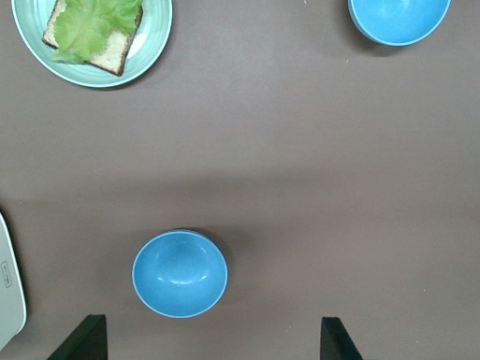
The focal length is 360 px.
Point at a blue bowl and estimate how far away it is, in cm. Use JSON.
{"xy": [181, 269], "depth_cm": 56.1}
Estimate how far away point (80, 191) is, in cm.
53.3
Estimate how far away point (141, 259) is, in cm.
52.2
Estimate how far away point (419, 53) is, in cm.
51.8
